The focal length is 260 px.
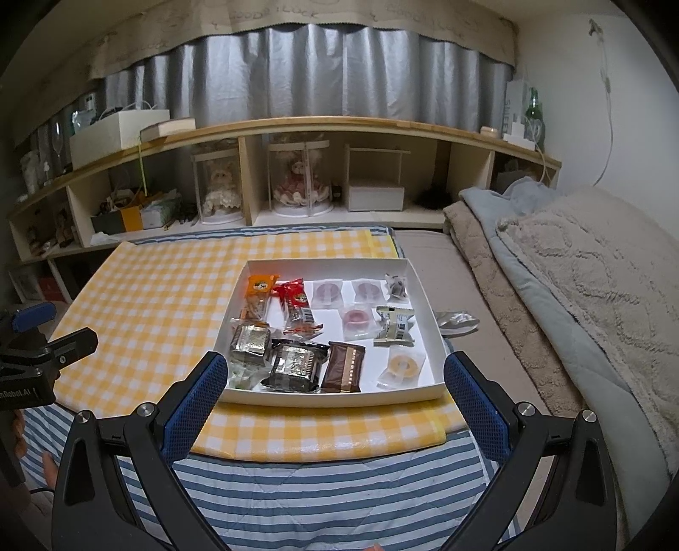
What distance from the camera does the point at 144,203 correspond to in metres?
0.664

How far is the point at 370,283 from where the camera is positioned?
1.574ft

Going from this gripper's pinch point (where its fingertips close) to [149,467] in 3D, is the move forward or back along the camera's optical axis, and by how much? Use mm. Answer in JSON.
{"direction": "back", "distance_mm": 90}

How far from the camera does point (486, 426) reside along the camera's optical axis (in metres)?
0.064

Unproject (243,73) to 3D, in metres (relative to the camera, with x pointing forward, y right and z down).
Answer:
(0.629, -0.300, -0.681)

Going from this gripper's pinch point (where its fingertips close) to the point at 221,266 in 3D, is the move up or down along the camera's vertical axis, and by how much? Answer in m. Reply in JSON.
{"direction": "up", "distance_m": 0.061}

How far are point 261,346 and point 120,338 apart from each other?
0.279m

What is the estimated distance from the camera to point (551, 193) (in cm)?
51.3

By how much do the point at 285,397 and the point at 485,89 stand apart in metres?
1.098

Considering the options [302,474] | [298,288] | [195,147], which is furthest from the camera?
[195,147]

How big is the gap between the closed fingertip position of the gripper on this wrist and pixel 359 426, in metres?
0.194

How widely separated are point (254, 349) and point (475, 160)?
75.3cm

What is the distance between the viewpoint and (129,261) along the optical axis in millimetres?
508

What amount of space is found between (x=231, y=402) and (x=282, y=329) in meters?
0.135

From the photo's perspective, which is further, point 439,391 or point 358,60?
point 358,60

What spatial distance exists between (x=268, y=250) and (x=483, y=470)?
21.76 inches

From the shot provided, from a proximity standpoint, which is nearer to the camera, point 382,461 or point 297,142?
point 382,461

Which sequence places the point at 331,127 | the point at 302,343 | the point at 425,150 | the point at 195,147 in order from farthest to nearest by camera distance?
the point at 425,150 > the point at 195,147 > the point at 331,127 > the point at 302,343

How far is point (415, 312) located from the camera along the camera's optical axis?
0.423m

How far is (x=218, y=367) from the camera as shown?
96mm

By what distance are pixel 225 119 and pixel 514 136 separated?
919 millimetres

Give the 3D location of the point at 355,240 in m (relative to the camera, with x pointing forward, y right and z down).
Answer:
(0.576, 0.048, -0.086)

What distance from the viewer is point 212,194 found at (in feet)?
2.128

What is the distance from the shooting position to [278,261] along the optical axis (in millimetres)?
466

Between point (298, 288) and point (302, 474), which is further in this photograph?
point (298, 288)

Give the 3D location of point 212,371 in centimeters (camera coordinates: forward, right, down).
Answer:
(9.0, -4.8, 3.6)

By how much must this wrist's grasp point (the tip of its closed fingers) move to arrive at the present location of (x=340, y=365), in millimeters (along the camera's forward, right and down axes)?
(203, 7, 77)
